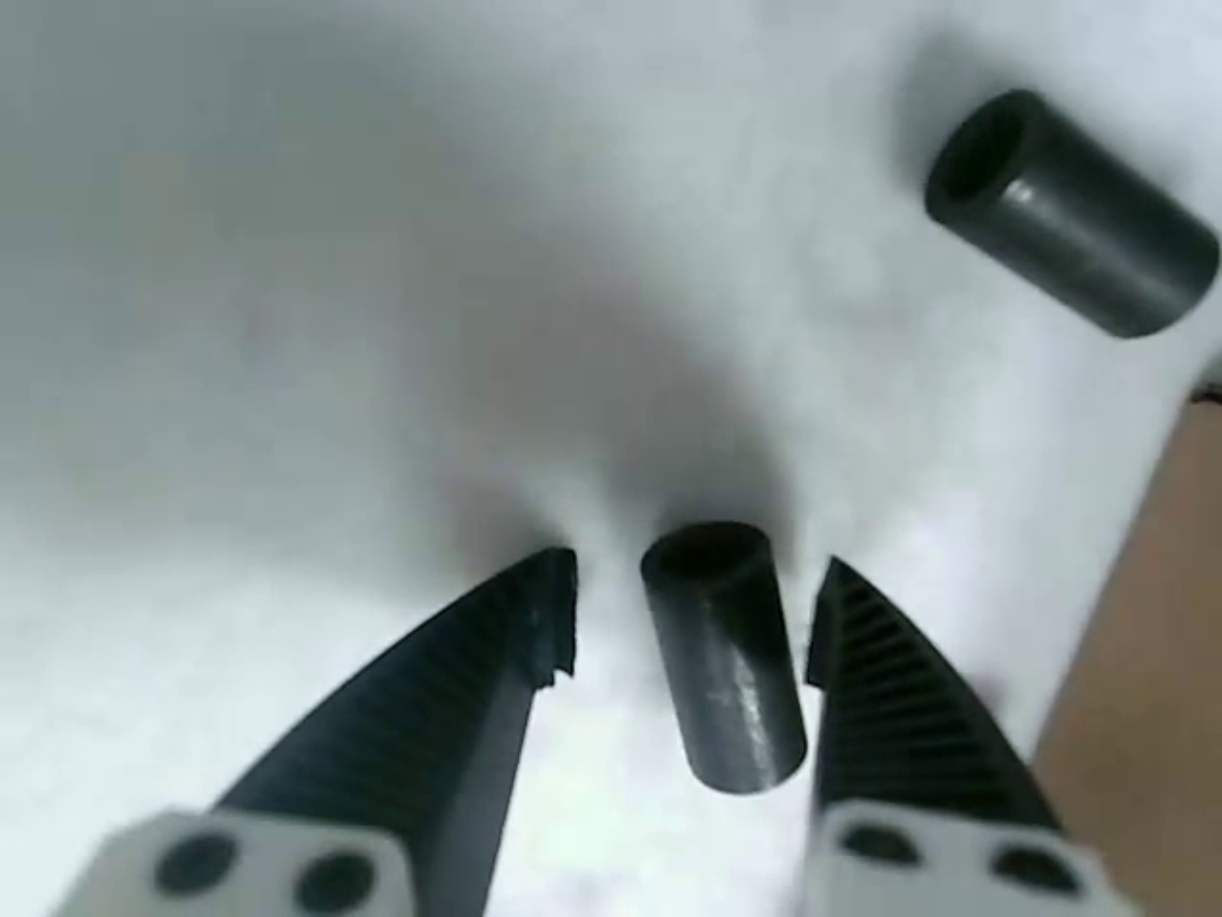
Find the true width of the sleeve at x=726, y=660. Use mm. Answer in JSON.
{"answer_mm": 17}
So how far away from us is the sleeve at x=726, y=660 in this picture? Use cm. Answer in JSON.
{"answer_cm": 11.2}
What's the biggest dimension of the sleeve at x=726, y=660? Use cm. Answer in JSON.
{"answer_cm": 3.7}
